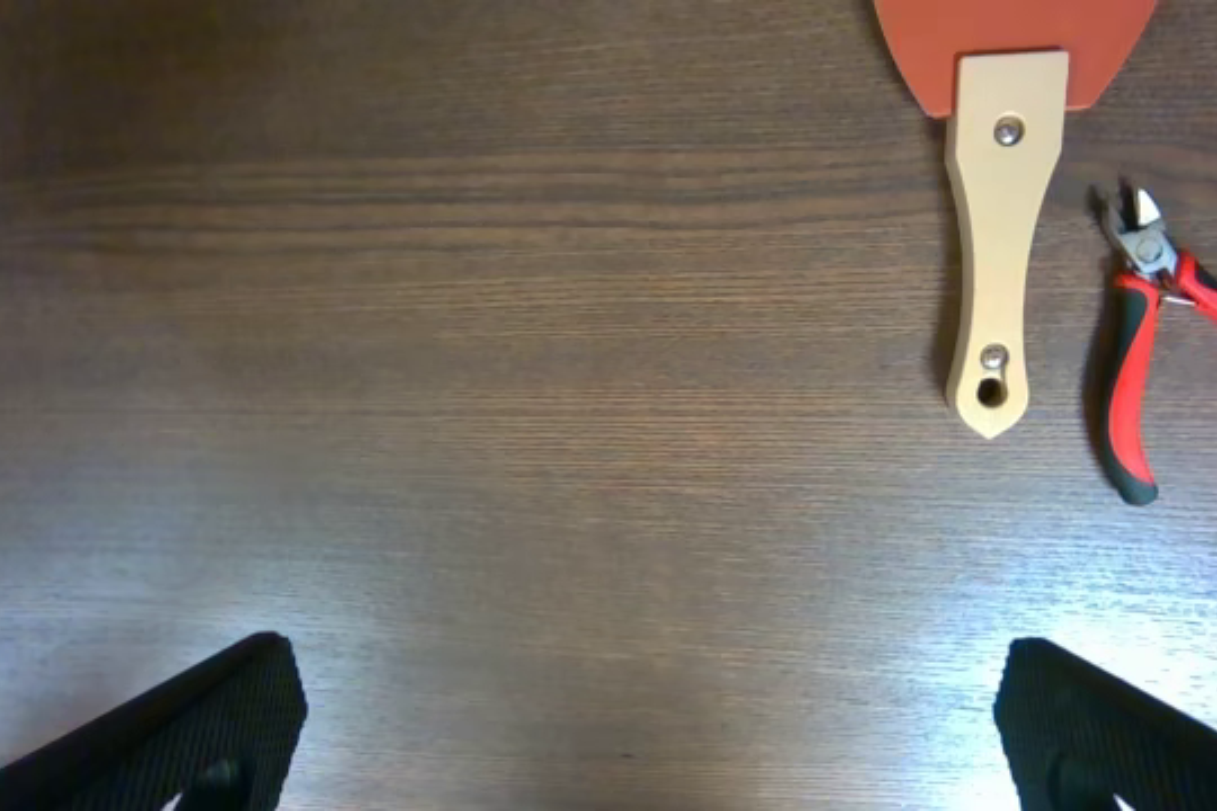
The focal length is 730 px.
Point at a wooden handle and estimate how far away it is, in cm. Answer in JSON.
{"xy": [1006, 122], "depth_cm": 24.6}
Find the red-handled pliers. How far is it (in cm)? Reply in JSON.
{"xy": [1161, 269], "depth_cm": 25.2}
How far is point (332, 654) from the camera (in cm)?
34.0
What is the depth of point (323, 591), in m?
0.335
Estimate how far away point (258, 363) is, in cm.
32.1
